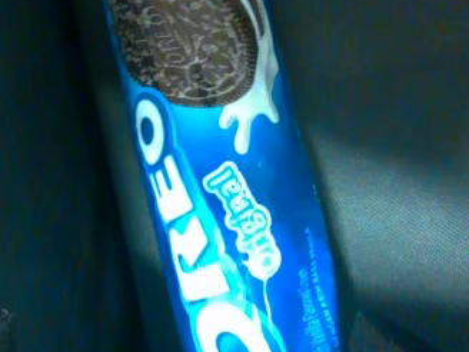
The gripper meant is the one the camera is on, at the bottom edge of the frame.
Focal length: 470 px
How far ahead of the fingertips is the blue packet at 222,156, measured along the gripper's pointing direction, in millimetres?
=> 37 mm.
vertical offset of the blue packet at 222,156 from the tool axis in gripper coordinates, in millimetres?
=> Up: 27 mm.
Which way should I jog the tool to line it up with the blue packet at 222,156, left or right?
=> Right.
